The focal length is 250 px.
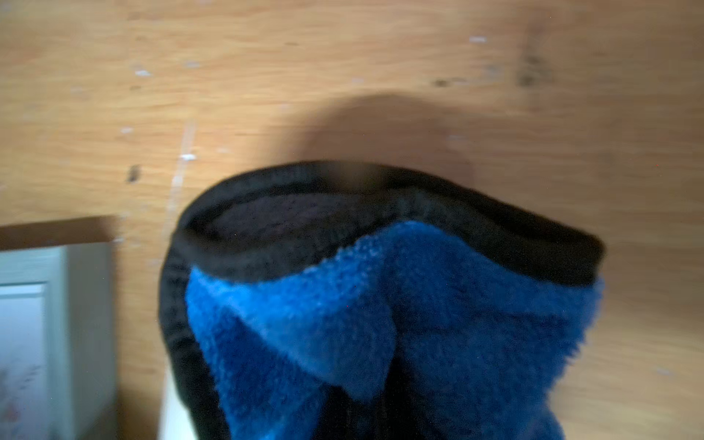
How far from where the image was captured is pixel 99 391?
0.128 metres

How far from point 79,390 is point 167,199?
9.8 cm

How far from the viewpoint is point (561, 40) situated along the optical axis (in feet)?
0.330

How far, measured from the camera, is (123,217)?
0.439ft

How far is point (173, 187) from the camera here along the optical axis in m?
0.129

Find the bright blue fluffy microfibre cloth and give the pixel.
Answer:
(419, 323)

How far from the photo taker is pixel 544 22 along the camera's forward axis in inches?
4.00

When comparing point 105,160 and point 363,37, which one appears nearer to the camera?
point 363,37

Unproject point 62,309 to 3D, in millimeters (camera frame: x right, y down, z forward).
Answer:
(-143, 42, 122)

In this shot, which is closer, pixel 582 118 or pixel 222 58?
pixel 582 118

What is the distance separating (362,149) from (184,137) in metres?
0.094

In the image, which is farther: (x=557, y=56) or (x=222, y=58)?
(x=222, y=58)

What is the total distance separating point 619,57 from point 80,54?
0.266 meters

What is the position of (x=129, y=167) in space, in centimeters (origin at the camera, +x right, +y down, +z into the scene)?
(-12.1, -2.6, 13.4)

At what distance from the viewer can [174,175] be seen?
12.9 cm

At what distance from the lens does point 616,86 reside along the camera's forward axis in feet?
0.319

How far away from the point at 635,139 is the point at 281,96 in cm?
14.9

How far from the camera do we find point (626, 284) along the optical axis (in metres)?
0.096
